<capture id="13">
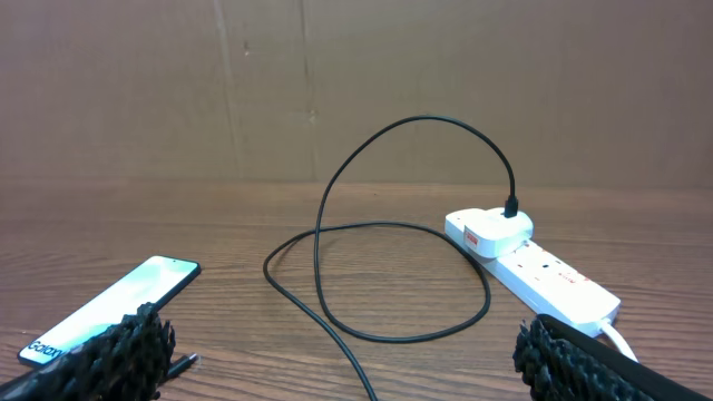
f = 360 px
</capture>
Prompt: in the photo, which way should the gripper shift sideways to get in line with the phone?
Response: left

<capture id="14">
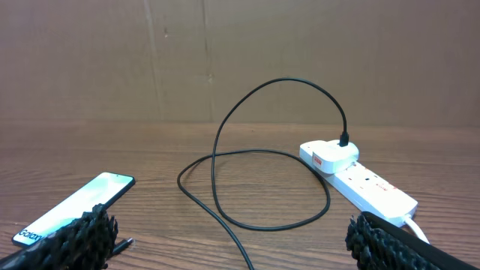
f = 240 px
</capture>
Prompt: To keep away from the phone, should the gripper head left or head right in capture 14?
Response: right

